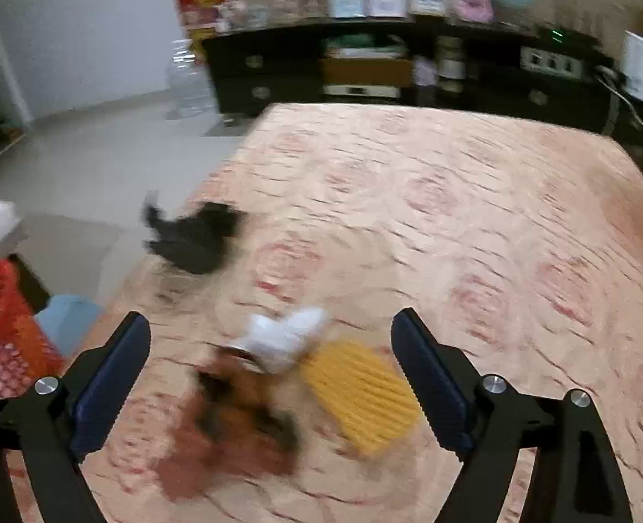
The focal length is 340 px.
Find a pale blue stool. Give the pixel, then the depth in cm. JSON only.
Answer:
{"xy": [75, 316], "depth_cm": 40.4}

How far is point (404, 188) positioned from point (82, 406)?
351 millimetres

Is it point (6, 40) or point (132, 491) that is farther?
point (6, 40)

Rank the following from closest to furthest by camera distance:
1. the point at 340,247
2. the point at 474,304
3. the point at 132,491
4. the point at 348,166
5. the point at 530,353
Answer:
the point at 132,491
the point at 530,353
the point at 474,304
the point at 340,247
the point at 348,166

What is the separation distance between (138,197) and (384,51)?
110.5cm

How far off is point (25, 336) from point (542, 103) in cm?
142.7

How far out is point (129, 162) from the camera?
54.19 inches

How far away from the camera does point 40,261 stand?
954mm

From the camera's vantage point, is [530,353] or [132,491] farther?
[530,353]

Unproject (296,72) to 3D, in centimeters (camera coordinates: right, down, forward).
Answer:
(-8.1, -73.9, 120.1)

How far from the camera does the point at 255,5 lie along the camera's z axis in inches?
44.12

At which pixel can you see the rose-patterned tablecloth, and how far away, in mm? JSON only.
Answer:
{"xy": [440, 206], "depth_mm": 335}

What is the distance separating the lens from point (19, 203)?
4.311ft

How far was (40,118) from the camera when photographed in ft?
7.63

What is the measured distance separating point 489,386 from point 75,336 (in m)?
0.50

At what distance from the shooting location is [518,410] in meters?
0.07

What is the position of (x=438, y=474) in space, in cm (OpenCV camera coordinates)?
(7.5, 12.9, 17.0)

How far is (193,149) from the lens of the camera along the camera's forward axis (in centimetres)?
135.2

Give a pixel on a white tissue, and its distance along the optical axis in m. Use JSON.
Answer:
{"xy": [285, 339], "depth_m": 0.221}

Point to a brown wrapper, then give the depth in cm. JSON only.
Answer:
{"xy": [246, 411], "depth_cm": 15.9}

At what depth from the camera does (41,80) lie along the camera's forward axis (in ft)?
6.45
